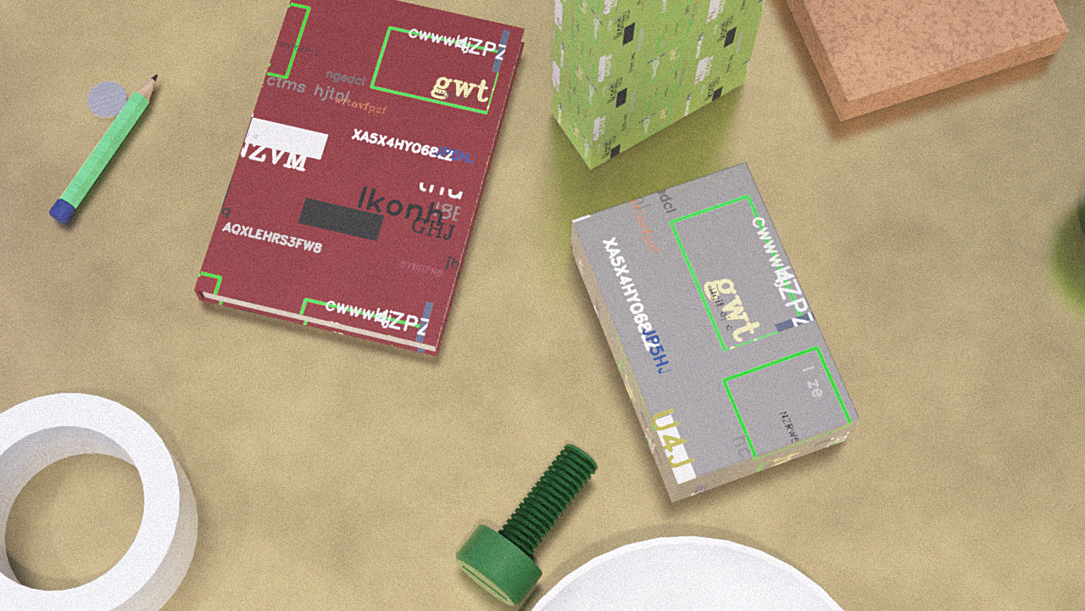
How far does the camera sit from the bolt @ column 525, row 529? (Unit: centimetres) Number only. Answer: 80.7
How far does the camera sit from the pencil @ column 102, row 153? (Unit: centimetres) Number only. Answer: 88.7
What is the true 3D distance from the pencil @ column 102, row 153 to the bolt @ column 525, row 529? (Unit: centimetres) Number only. Answer: 29.3
How far does the coin @ column 107, row 99 lie from the point of view of this shot? (Unit: centimetres) Number only. Answer: 90.6
